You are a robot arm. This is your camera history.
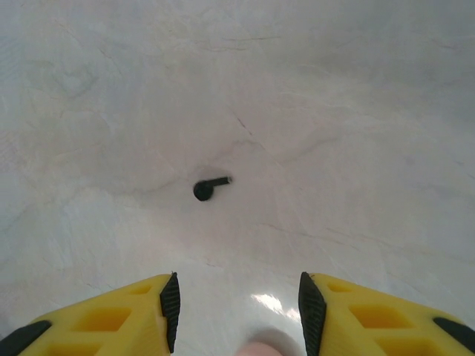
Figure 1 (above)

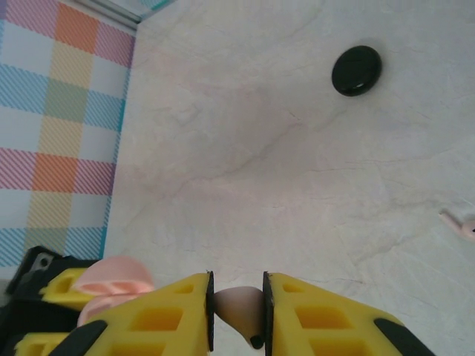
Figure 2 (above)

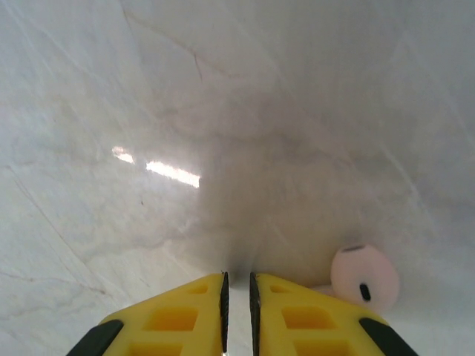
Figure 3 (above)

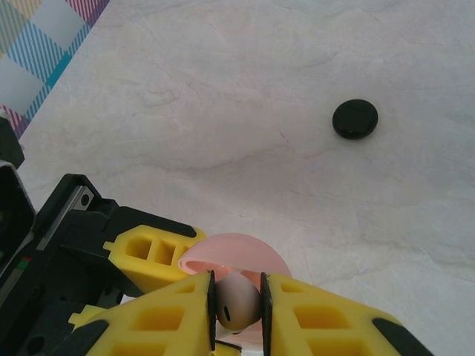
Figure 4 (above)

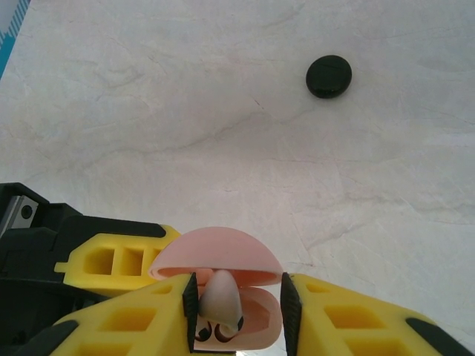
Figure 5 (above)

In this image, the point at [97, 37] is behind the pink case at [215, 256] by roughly 384 millimetres.
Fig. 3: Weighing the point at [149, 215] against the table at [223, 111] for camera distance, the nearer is the table at [223, 111].
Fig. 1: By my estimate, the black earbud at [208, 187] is 226 millimetres from the camera.
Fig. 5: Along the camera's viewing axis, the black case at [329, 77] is 321 millimetres out.
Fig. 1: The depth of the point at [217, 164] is 226 millimetres.
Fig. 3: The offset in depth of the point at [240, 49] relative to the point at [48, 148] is -26 millimetres.
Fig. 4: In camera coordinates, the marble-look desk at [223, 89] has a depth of 438 millimetres.
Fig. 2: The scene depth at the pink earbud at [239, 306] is 89 millimetres.
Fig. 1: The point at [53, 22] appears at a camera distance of 349 millimetres.
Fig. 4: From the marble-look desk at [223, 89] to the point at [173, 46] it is 156 millimetres.
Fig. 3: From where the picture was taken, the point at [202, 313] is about 65 millimetres away.
